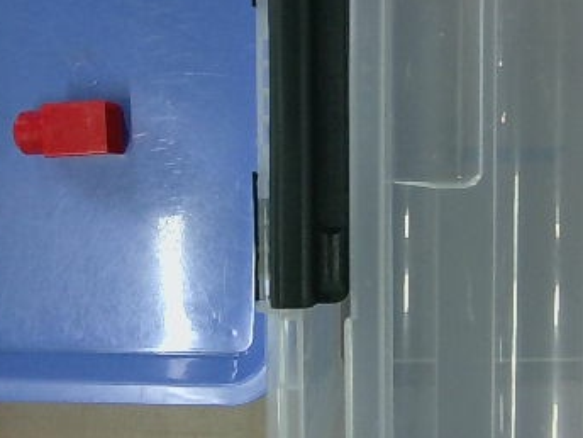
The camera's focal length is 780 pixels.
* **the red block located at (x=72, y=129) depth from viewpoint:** 45.6 centimeters
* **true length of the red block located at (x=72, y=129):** 6.3 centimeters
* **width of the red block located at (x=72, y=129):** 3.3 centimeters
